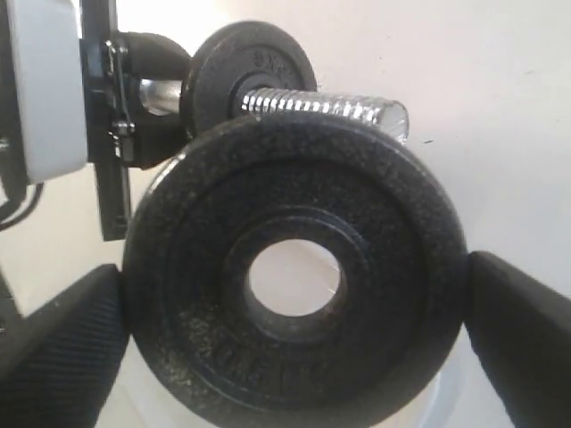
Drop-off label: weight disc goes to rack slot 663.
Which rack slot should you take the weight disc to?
You should take the weight disc to rack slot 663.
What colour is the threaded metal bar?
The threaded metal bar is silver.
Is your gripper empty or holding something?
Your gripper is holding something between its fingers.
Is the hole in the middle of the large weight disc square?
No, the hole in the middle of the large weight disc is round.
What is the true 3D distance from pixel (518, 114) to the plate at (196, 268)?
0.199 m
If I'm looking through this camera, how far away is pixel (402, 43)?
0.285 m
